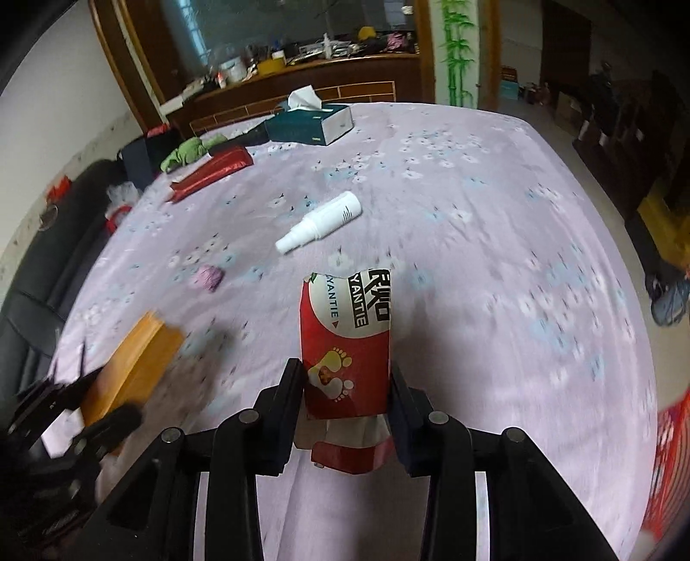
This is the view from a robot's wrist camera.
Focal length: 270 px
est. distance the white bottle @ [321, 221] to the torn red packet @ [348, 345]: 18.3 centimetres.
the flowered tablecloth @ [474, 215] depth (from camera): 26.2 centimetres.
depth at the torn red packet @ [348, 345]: 10.8 centimetres.
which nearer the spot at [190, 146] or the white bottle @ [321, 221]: The white bottle @ [321, 221].
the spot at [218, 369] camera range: 21.5 centimetres.
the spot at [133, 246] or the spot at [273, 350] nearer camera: The spot at [273, 350].
